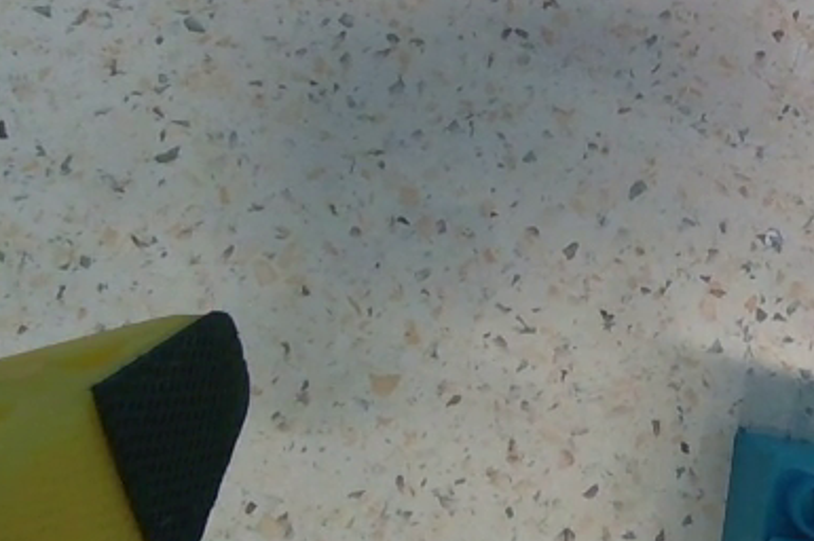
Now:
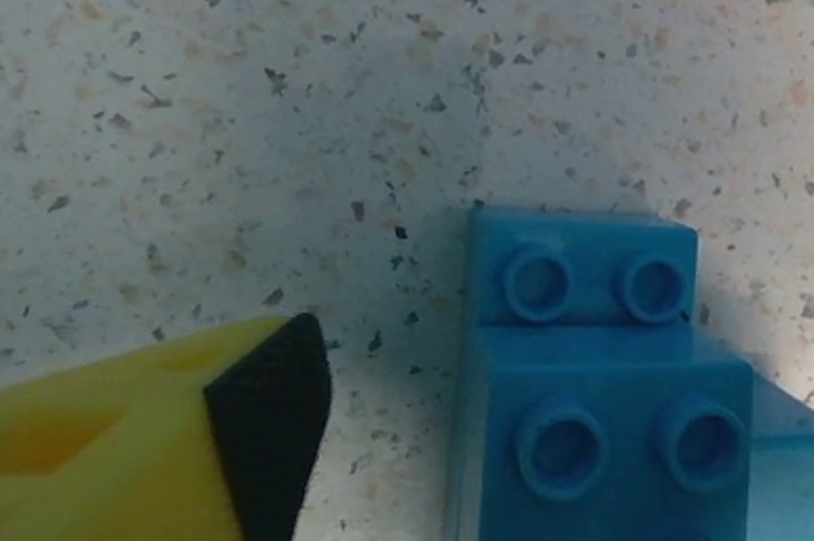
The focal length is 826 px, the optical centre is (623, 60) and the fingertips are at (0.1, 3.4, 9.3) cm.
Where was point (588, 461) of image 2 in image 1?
out of view
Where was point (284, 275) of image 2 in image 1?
[600, 474]
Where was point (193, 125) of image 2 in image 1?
[548, 348]
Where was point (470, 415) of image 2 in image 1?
out of view
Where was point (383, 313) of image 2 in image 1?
[667, 513]
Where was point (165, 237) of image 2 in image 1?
[521, 435]
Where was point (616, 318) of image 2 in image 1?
out of view
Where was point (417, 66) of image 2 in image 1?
[705, 316]
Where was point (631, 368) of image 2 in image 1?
out of view
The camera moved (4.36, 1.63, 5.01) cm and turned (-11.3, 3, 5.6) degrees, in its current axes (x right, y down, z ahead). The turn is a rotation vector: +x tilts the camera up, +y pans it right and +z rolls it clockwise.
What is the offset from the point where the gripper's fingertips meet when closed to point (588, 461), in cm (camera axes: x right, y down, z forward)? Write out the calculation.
Same point in image 1: out of view, so can't triangulate
Estimated depth ≈ 9.8 cm
Right of the camera = (x - centre x) · depth / focal length = (588 - 623) · 9.8 / 826 = -0.4 cm
Down from the camera = (y - centre y) · depth / focal length = (461 - 60) · 9.8 / 826 = 4.8 cm
Offset = (right, down, depth) - fingertips = (-0.4, 4.8, 9.8) - (0.1, 3.4, 9.3) = (-0.5, 1.4, 0.5) cm
Between the fingers? maybe
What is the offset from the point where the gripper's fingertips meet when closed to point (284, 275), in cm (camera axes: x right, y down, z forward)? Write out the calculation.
Same point in image 1: (600, 474)
Lens distortion: small
With the camera's turn undone = (600, 474) rotated by (11.3, -3, -5.6) degrees = (590, 289)
Parallax in x = 590 - 284 = 306 px
Pixels from centre = 590 - 623 = -33 px
Depth = (focal length · move right - pixels from centre · move ahead) / parallax = (826 · 4.36 - (-33) · 5.01) / 306 = (3601.36 - (-165.33)) / 306 = 3766.69 / 306 = 12.3 cm
Right of the camera = (x - centre x) · depth / focal length = (284 - 623) · 12.3 / 826 = -5.0 cm
Down from the camera = (y - centre y) · depth / focal length = (275 - 60) · 12.3 / 826 = 3.2 cm
Offset = (right, down, depth) - fingertips = (-5.0, 3.2, 12.3) - (0.1, 3.4, 9.3) = (-5.1, -0.2, 3.0) cm
Between the fingers? no
